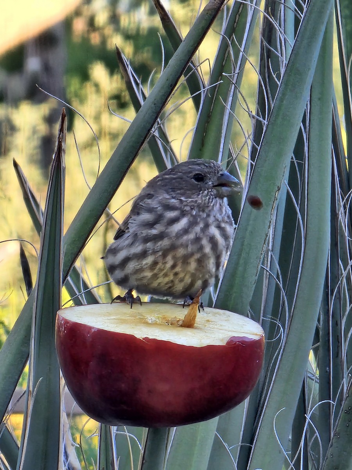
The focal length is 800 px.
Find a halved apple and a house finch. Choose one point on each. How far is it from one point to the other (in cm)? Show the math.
Halved apple: pixel (156, 362), depth ≈ 25.5 cm
House finch: pixel (175, 232), depth ≈ 36.8 cm
Difference across the image ≈ 4.2 cm
Depth difference = 36.8 − 25.5 = 11.3 cm
Straight-line distance = √(difference across the image² + depth difference²) = √(4.2² + 11.3²) = 12.1 cm
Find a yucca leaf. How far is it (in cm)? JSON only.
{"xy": [37, 222], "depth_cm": 36.4}
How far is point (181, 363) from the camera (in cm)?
25.5
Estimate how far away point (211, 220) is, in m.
0.382
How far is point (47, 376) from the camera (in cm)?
28.0
